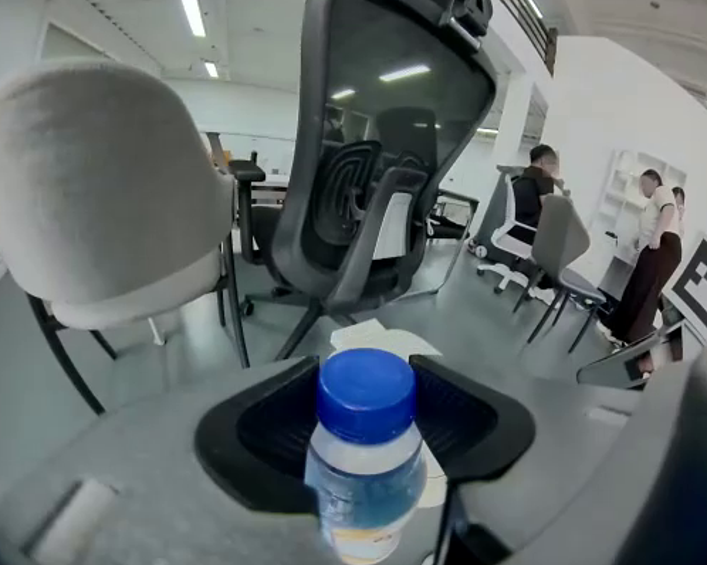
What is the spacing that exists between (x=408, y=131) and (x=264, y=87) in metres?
6.129

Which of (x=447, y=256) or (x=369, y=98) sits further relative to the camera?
(x=447, y=256)

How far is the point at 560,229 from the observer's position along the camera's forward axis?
813 millimetres

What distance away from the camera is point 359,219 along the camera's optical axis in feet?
1.515

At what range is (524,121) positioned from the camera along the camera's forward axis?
1771 mm

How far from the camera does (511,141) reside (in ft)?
6.262

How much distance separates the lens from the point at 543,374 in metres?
0.854

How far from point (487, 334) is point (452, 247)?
145.8cm

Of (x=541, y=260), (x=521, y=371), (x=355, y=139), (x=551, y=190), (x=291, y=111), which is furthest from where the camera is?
(x=291, y=111)

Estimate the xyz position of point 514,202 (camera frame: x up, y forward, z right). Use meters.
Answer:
(0.574, 1.289, 1.211)

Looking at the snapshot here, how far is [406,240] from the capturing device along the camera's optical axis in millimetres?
521

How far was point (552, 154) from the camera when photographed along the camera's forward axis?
113.4 cm

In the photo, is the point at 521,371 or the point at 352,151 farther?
the point at 521,371

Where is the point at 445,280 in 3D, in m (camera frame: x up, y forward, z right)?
(0.005, 1.334, 0.597)

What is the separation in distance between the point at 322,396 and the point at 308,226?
0.420 m

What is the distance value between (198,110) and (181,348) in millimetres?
5849

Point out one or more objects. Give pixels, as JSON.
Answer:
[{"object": "clear plastic bottle", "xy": [366, 462]}]

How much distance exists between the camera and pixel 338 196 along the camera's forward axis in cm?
46.0
